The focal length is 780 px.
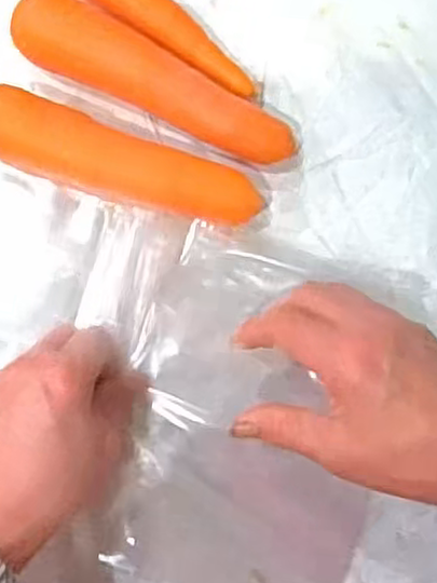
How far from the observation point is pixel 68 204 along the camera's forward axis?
0.452 metres

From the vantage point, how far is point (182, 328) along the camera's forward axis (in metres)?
0.457

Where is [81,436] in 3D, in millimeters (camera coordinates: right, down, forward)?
(-69, 73, 386)

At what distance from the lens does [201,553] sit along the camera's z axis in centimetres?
43.9

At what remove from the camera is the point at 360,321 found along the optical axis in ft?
1.223

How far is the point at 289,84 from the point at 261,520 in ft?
0.844

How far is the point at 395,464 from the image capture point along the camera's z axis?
35.6 centimetres

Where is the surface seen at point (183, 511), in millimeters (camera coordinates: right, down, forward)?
(-20, 125, 443)

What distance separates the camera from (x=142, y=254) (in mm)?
456

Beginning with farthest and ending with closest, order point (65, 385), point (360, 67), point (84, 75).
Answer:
point (360, 67) > point (84, 75) > point (65, 385)

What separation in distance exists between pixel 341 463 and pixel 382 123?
21.3 centimetres

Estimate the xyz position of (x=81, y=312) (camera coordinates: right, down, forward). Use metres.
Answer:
(-0.080, 0.012, 0.449)

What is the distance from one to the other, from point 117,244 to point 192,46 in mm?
124

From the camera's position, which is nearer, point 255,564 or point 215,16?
point 255,564

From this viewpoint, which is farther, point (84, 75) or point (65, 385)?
point (84, 75)

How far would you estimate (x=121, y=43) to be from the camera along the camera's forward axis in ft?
1.426

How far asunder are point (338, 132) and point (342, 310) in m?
0.138

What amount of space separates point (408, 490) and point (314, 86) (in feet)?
0.804

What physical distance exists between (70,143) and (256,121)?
0.348 ft

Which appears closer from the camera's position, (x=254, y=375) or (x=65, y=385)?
(x=65, y=385)

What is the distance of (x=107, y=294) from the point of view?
453 mm

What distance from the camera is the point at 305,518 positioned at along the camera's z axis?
447 mm

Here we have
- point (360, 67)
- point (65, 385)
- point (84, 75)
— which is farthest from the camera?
point (360, 67)
